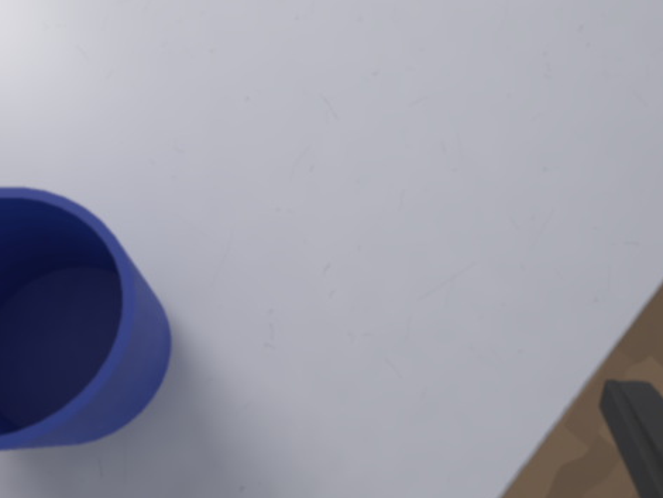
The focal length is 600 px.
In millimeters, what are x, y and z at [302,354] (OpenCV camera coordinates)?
(-11, 41, 236)

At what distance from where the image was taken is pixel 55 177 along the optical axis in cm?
24.4

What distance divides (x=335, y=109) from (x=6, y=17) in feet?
0.48

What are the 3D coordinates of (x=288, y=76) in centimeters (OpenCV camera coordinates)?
(-1.9, -7.8, 27.0)

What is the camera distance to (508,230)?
0.860ft

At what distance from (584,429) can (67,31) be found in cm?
100.5

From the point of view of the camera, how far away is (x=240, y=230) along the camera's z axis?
24.7cm

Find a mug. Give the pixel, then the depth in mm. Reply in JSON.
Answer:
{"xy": [31, 318], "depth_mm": 224}

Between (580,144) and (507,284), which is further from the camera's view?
(580,144)

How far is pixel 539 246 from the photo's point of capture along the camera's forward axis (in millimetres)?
262

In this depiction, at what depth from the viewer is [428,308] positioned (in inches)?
9.74

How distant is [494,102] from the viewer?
280mm

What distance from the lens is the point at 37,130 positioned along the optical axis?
0.25 metres

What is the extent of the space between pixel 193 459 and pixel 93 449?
35 mm

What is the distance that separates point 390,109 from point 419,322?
0.322 feet

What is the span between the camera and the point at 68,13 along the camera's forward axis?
10.43 inches
